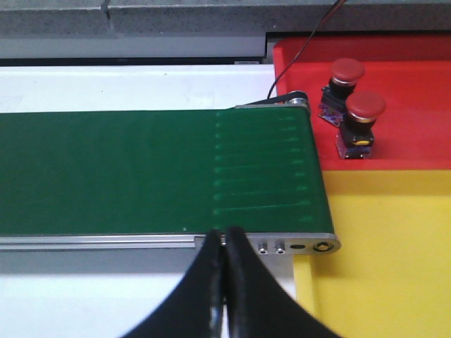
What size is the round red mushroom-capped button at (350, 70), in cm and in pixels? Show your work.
Physical size: about 3.6 cm
Edge pixels: (331, 70), (364, 70)
Size in pixels = 364 - 331 = 33 px
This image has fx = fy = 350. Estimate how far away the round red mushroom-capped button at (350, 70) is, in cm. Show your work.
Distance from the camera = focal length * physical size / size in pixels = 350 * 3.6 / 33 = 38.2 cm
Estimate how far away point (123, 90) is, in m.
0.514
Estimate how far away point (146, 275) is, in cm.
32.7
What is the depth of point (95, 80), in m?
0.533
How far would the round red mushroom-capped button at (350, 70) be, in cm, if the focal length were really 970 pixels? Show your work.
Distance from the camera = focal length * physical size / size in pixels = 970 * 3.6 / 33 = 105.8 cm
